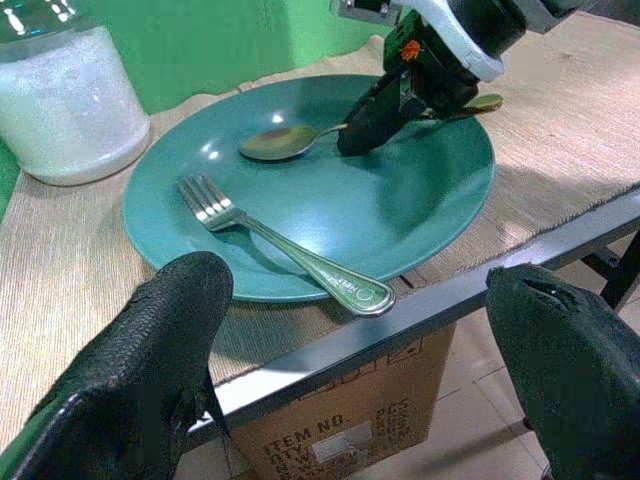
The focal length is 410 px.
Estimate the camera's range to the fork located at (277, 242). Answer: 214 mm
